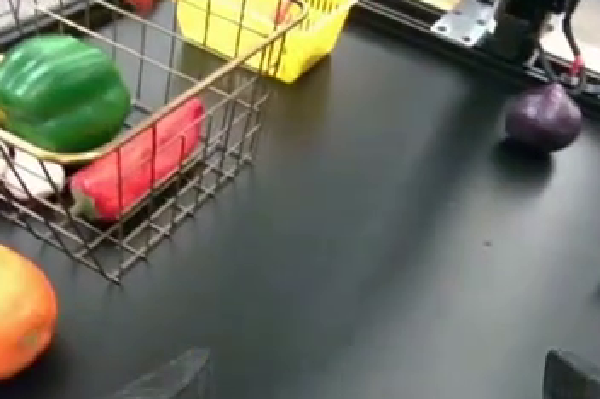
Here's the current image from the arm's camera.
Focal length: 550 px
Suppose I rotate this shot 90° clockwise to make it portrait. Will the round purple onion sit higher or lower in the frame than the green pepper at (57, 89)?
Lower.
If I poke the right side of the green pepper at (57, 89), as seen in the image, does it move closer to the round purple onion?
No.
